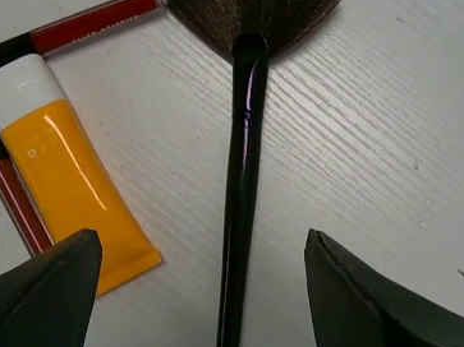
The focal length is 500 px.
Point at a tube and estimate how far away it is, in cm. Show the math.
Pixel: (73, 191)
Opposite edges: (0, 68), (126, 281)
Span in the image = √((126 - 0)² + (281 - 68)²) = 247 px
Real span ≈ 11.7 cm
Depth = focal length · real span / span in the image = 500 · 11.7 / 247 = 23.7 cm
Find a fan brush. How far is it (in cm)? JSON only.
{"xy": [252, 4], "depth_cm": 22.5}
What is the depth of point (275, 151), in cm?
23.6
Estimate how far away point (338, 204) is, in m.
0.231
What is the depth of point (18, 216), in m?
0.239
